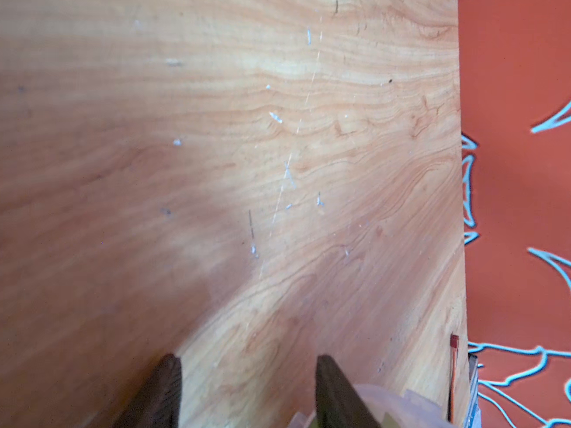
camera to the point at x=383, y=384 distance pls 0.236 meters.
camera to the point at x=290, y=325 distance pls 0.142 meters.
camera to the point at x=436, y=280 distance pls 0.337 meters.
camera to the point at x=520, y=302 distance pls 0.517 meters.
